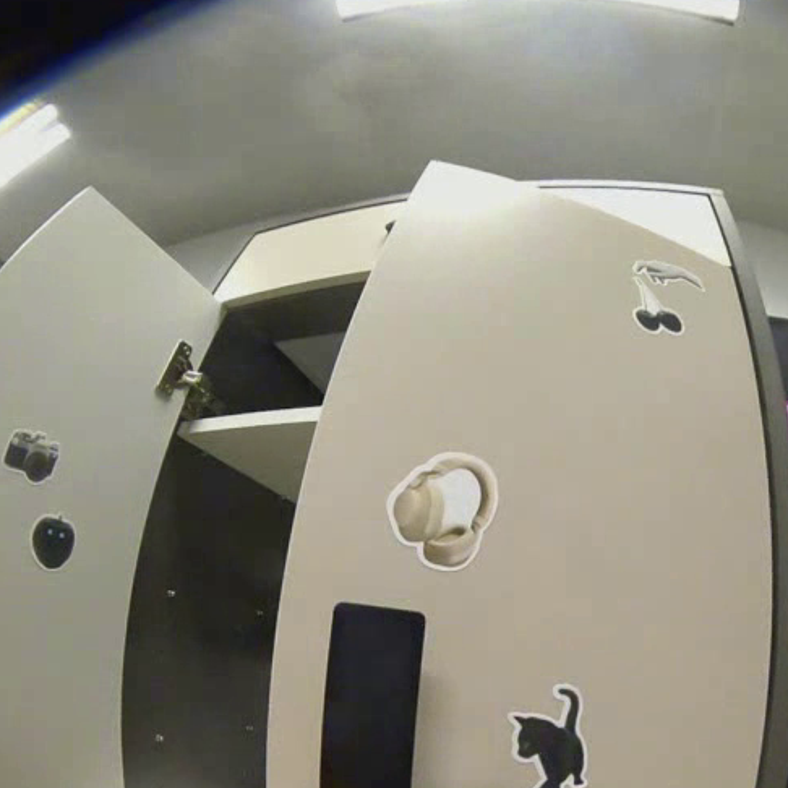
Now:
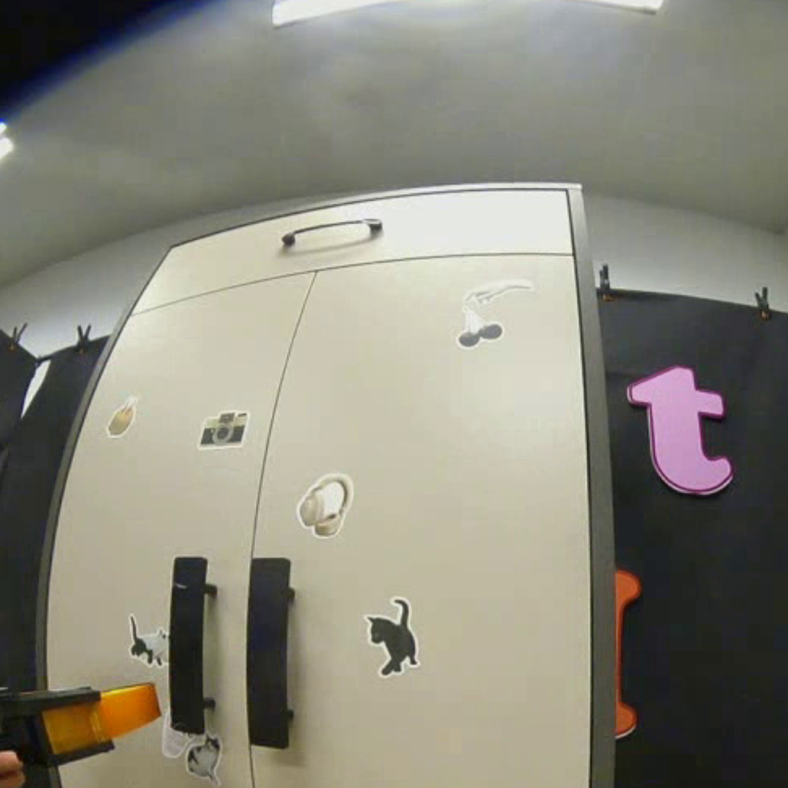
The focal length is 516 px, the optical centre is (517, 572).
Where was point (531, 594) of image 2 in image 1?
[706, 672]
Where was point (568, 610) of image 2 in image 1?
[748, 693]
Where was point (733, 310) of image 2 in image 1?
out of view
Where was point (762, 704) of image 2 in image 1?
out of view
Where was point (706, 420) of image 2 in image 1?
out of view
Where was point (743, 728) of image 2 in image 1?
out of view
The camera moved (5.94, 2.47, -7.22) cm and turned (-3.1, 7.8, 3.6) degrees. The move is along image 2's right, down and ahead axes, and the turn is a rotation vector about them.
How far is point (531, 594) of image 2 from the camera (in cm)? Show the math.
In image 1: (706, 672)
Lens distortion: too large to triangulate
Depth ≈ 34.6 cm
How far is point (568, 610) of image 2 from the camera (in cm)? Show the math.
In image 1: (748, 693)
Lens distortion: too large to triangulate
Depth ≈ 34.5 cm
